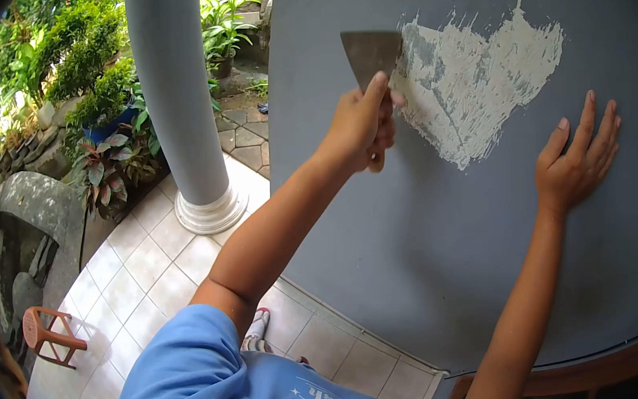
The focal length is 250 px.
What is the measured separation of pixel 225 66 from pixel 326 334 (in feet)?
8.074

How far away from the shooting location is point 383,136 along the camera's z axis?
268 mm

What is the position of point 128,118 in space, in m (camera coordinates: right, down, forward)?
(-1.297, -0.539, 1.231)

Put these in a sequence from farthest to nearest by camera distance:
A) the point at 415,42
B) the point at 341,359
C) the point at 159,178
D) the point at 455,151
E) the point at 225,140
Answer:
the point at 225,140, the point at 159,178, the point at 341,359, the point at 455,151, the point at 415,42

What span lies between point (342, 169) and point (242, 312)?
206 millimetres

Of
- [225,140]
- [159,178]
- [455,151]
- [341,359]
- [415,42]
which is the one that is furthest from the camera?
[225,140]

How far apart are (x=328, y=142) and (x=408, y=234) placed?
33.9 cm

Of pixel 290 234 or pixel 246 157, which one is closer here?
pixel 290 234

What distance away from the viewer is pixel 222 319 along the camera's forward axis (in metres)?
0.222

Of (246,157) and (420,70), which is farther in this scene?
(246,157)

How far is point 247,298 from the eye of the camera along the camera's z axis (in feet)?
0.926

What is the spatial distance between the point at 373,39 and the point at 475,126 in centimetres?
16.7

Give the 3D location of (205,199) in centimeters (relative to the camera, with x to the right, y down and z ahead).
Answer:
(-69.1, 0.2, 138.8)

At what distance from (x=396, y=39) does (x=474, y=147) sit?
17.5 cm

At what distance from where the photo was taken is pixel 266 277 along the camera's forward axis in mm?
295

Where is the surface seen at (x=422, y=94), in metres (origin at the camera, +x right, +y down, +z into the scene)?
(0.131, -0.135, 0.276)

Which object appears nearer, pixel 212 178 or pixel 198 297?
pixel 198 297

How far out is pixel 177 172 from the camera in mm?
1148

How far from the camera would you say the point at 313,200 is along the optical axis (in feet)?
0.882

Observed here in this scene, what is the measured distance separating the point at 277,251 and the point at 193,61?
0.854 meters

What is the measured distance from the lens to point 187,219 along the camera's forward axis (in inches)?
57.10

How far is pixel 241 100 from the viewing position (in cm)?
222.1

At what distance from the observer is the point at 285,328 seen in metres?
1.227
